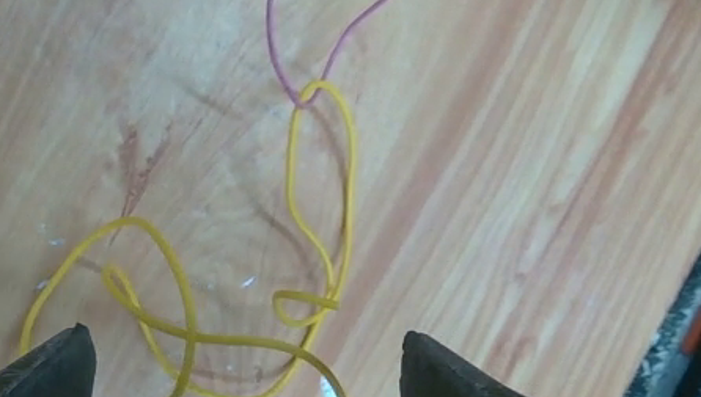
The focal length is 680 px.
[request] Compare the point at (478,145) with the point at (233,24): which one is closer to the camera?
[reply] The point at (233,24) sits closer.
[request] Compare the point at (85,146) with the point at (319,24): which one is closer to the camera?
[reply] The point at (85,146) sits closer.
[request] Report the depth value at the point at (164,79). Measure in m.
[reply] About 0.166 metres.
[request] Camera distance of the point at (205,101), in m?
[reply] Estimated at 0.172 metres.
